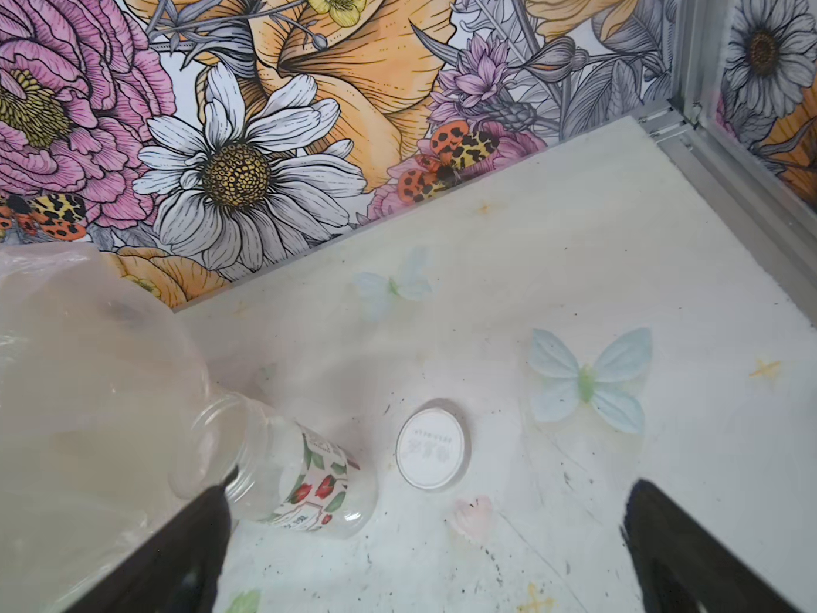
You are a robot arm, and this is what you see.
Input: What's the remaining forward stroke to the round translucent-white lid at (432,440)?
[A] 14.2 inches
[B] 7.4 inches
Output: [B] 7.4 inches
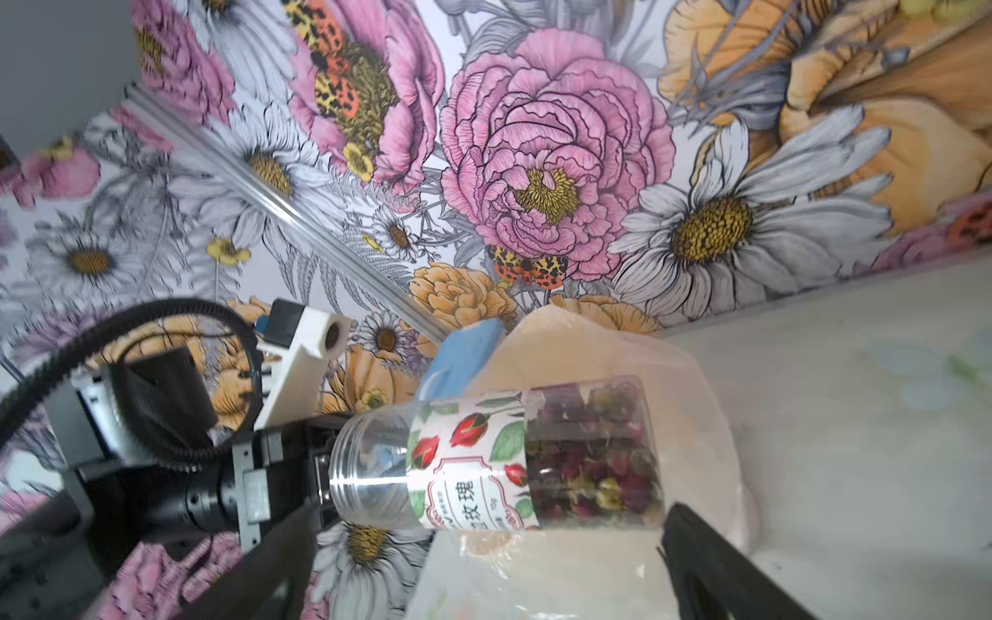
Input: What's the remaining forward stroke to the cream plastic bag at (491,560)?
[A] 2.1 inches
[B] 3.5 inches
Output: [B] 3.5 inches
